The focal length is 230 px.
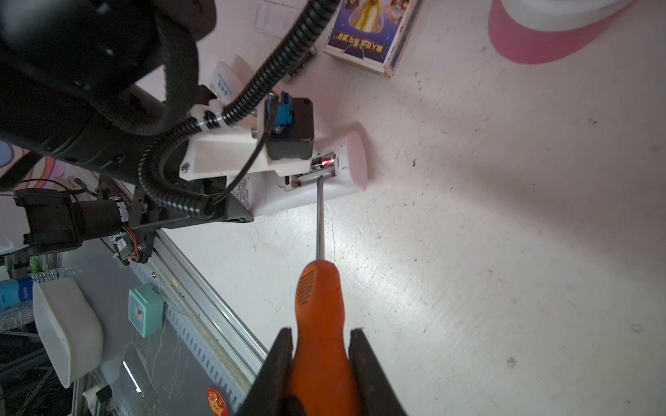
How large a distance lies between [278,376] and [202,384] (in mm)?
416

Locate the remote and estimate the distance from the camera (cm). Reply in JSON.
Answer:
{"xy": [347, 165], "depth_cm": 19.2}

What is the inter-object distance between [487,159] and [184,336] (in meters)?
0.468

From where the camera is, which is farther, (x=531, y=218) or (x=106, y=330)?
(x=106, y=330)

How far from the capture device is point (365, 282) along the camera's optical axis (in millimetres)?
221

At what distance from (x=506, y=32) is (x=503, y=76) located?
31 mm

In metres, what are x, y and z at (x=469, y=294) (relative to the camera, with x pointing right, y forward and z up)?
(0.115, 0.179, -0.063)

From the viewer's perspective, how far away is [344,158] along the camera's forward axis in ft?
0.634

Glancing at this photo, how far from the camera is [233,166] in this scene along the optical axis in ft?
0.510

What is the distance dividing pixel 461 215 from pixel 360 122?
108mm

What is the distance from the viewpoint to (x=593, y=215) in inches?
5.60

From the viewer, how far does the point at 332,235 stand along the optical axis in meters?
0.232

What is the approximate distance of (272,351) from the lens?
0.080 meters

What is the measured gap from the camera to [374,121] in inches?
7.81

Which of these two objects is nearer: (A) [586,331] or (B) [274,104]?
(B) [274,104]

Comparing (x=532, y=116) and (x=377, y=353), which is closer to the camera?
(x=532, y=116)

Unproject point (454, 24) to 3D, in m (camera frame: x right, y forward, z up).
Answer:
(0.095, 0.164, 0.121)

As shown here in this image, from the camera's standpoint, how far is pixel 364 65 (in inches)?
7.04
